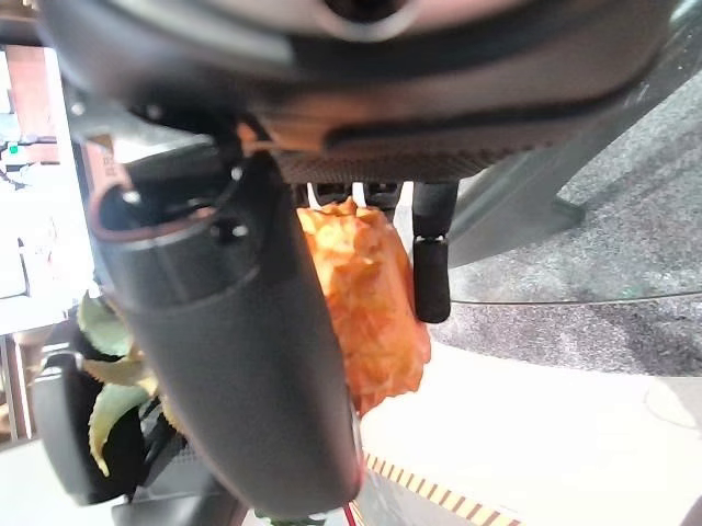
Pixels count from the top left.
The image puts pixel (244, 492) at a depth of 76 millimetres.
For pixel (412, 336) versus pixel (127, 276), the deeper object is pixel (412, 336).
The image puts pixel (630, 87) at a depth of 55 millimetres.
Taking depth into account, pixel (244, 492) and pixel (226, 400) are 29 millimetres apart.
